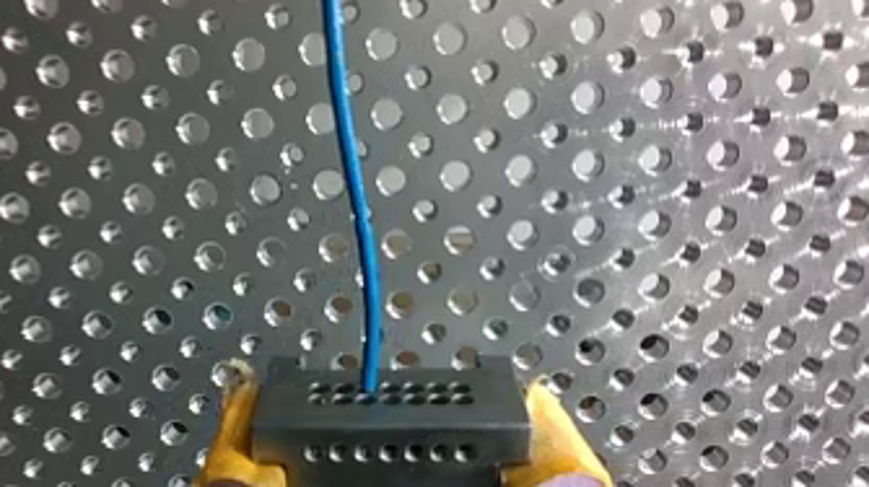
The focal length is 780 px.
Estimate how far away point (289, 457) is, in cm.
11.8
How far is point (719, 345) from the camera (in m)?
0.255
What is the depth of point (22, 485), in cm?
27.3
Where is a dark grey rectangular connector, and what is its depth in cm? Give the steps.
Location: (421, 436)
Endpoints: (252, 426), (527, 426)
Apparent size = 527 - 252 = 275 px
Real size ≈ 4.1 cm
Depth = focal length * real size / apparent size = 780 * 4.1 / 275 = 11.6 cm
